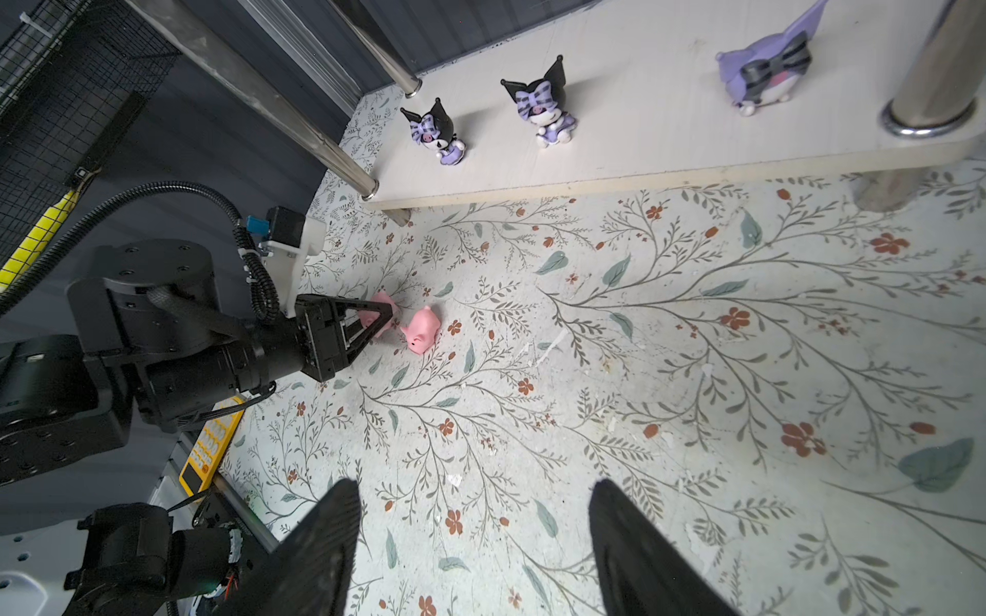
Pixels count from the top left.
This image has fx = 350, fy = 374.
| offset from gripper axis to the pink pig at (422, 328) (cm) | left: 5.2 / down: 10.3 |
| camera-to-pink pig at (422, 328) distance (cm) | 36.7 |
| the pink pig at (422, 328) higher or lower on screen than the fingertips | higher |
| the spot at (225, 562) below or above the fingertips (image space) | below |
